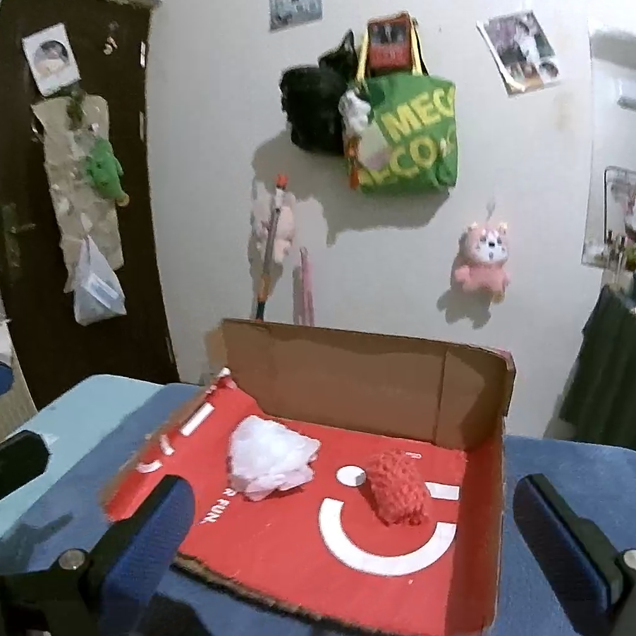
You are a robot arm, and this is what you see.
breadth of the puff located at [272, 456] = 3.6 inches
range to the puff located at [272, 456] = 14.5 inches
